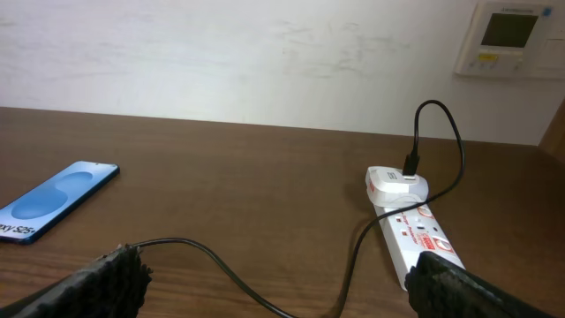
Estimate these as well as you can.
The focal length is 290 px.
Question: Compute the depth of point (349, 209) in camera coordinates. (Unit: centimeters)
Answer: It's 39.1 centimeters away.

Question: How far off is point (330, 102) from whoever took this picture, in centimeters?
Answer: 60.0 centimeters, roughly.

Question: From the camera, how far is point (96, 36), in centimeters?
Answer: About 55.3 centimeters from the camera.

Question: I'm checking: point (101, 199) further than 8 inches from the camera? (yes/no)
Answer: yes

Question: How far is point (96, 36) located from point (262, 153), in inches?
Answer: That's roughly 15.7 inches.

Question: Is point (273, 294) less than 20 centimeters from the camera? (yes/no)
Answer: no

